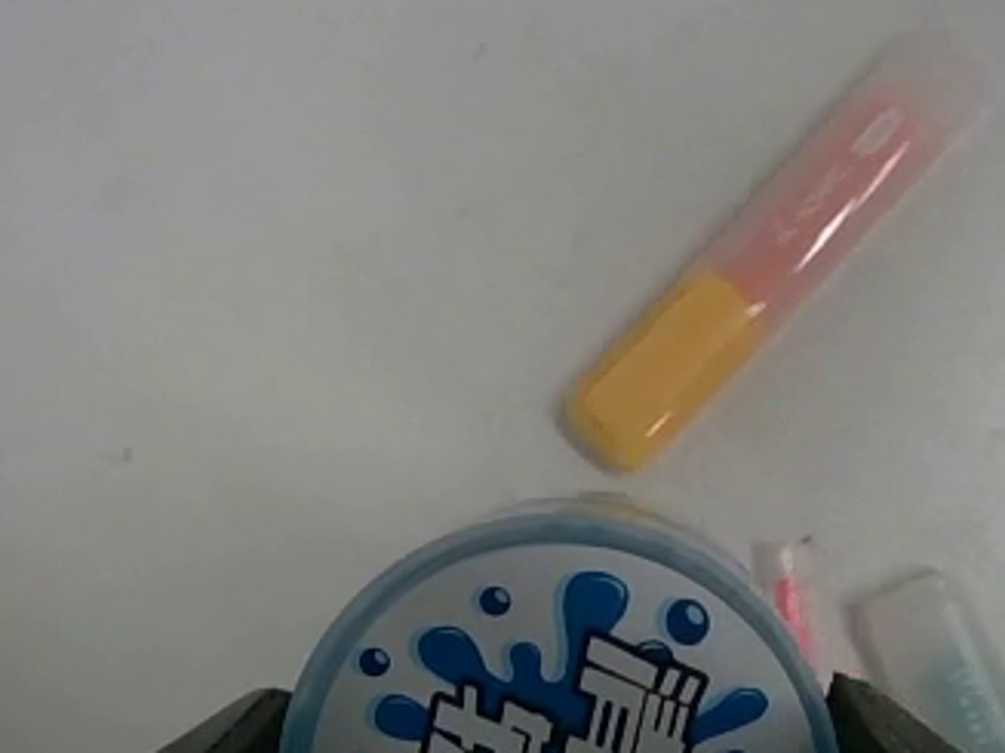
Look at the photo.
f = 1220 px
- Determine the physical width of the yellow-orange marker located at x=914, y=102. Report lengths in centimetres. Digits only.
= 2.3
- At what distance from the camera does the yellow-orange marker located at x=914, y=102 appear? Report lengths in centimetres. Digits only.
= 26.6
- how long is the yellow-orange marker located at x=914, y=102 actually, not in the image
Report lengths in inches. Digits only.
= 4.7
